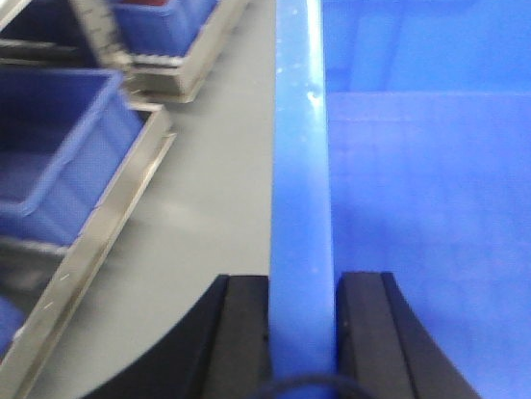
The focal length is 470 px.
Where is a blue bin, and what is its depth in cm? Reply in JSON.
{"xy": [75, 163], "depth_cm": 100.6}
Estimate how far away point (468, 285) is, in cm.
27.4
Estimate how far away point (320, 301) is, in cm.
9.9
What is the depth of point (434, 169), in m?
0.31
